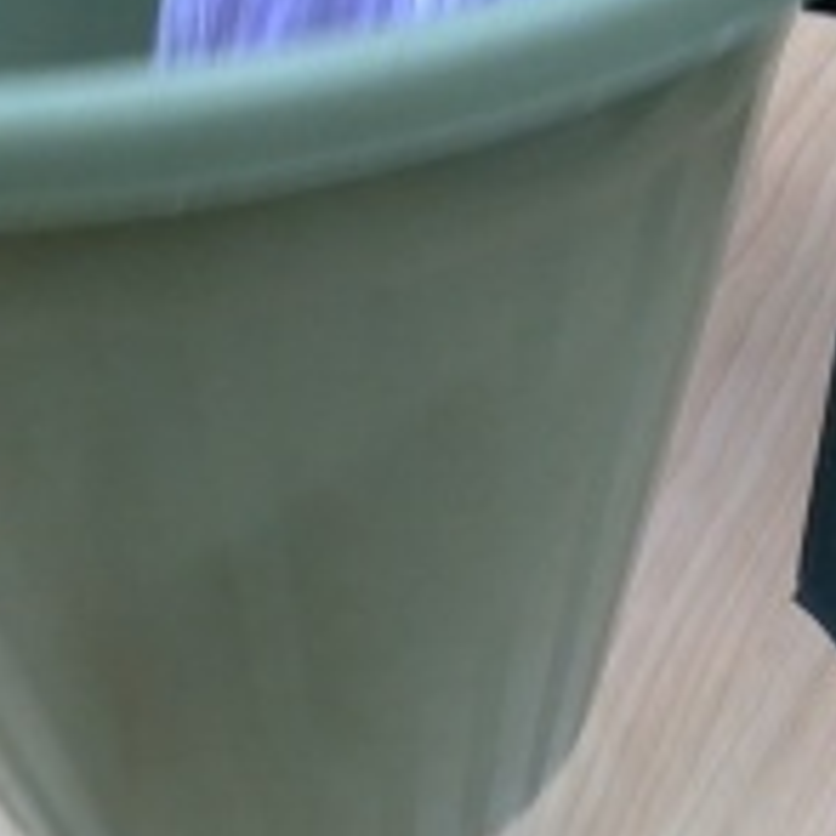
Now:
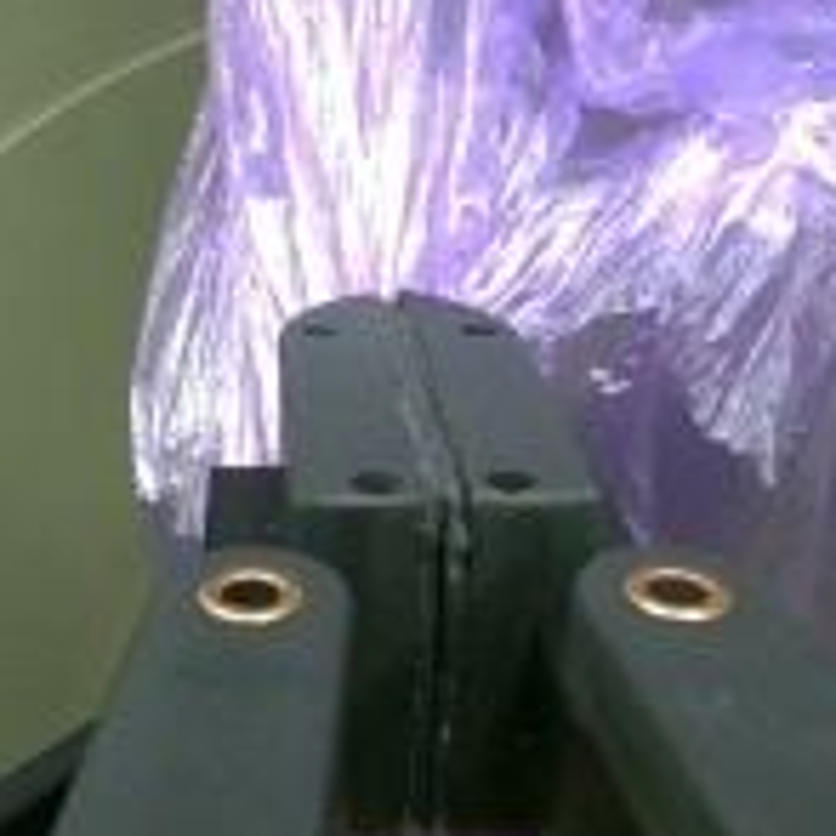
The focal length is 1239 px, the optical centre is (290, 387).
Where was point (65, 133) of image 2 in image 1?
out of view
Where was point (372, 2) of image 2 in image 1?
out of view
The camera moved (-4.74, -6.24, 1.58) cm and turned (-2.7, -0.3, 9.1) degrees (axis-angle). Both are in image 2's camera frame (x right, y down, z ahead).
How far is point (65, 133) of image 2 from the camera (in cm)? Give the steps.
In image 1: out of view, so can't triangulate
Estimated depth ≈ 24.8 cm
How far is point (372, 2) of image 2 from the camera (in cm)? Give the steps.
In image 1: out of view, so can't triangulate
Estimated depth ≈ 13.9 cm
